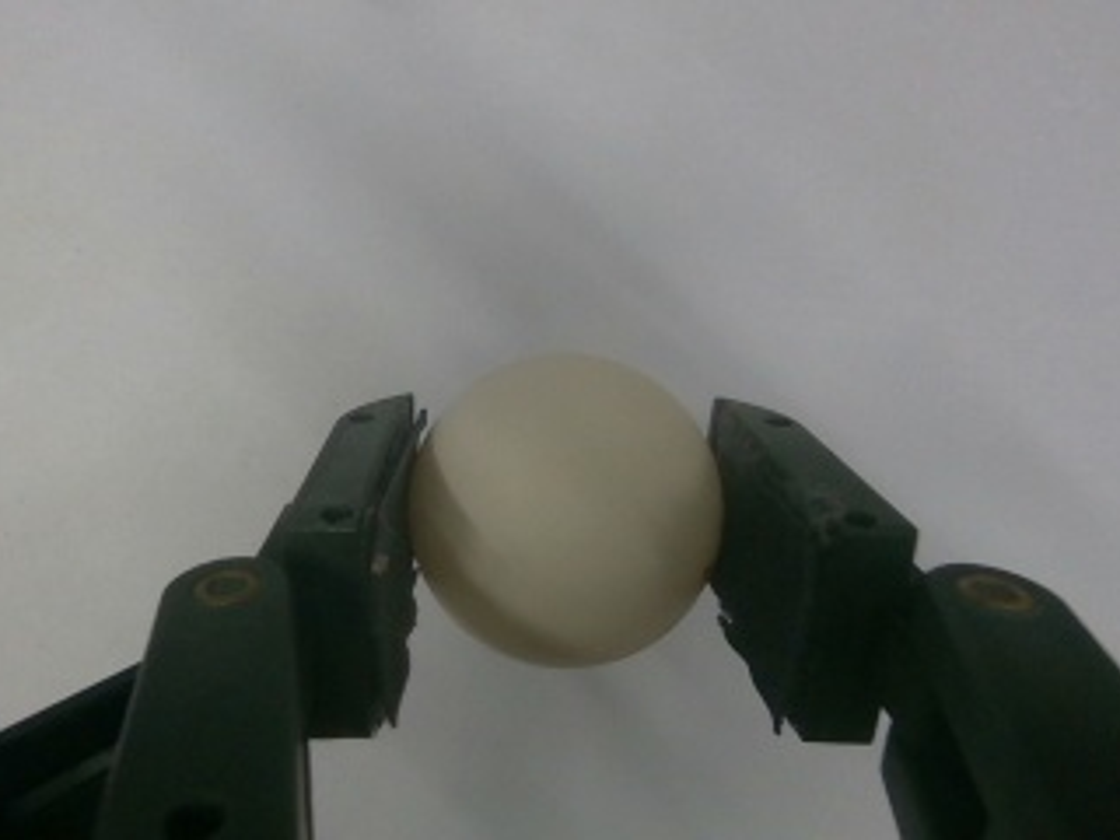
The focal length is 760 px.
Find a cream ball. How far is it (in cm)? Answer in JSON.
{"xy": [568, 509], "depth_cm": 8.1}
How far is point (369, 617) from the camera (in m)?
0.072
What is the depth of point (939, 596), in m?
0.064
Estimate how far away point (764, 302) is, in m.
0.190
